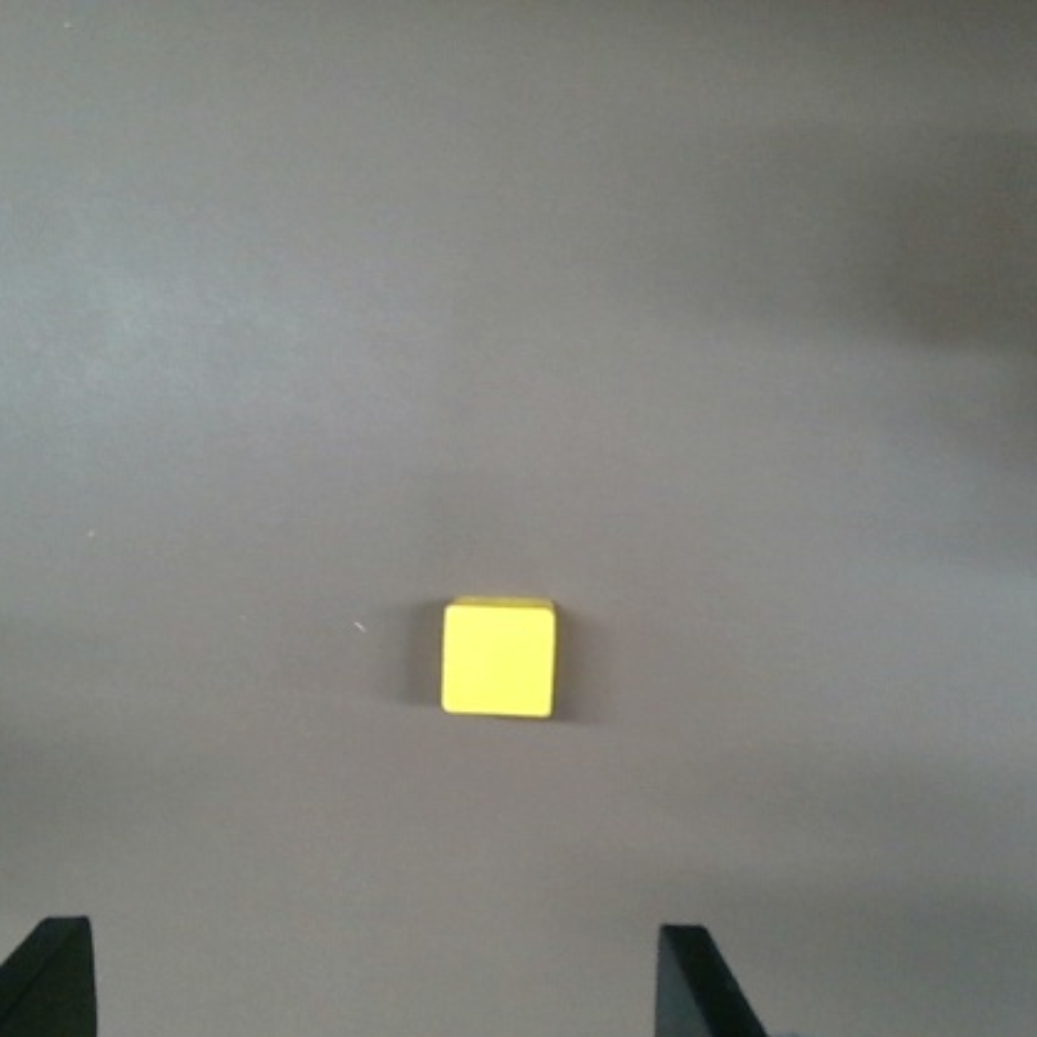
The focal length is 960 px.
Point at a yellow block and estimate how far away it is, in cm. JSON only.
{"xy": [499, 643], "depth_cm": 43.4}
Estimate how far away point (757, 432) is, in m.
0.463
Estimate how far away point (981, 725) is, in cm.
46.6
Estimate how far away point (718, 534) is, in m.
0.470
